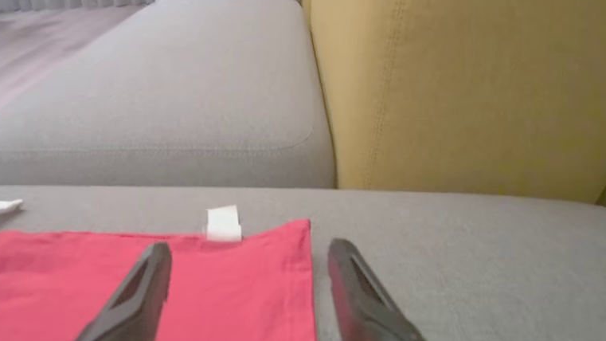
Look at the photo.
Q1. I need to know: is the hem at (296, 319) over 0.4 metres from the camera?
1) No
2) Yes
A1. 1

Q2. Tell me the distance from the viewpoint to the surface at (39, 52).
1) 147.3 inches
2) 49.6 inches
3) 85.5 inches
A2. 3

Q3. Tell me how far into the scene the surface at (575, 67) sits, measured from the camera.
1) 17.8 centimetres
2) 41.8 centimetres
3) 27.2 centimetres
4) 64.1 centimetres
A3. 2

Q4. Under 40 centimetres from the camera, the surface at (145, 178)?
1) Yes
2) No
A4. 2

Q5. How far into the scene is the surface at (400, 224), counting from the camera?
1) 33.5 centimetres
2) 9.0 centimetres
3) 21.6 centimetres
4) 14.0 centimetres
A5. 1

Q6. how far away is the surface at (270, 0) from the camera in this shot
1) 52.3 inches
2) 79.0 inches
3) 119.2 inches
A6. 1

